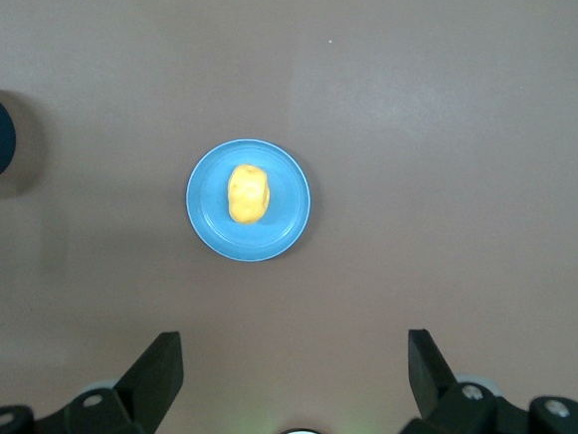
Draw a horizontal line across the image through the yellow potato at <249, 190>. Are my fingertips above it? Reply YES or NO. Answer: NO.
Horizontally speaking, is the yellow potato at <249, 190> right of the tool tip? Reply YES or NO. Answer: NO
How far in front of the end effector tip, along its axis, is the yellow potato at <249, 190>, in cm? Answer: The yellow potato at <249, 190>: 42.5 cm.
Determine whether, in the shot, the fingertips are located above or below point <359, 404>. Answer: In the shot, the fingertips are above point <359, 404>.
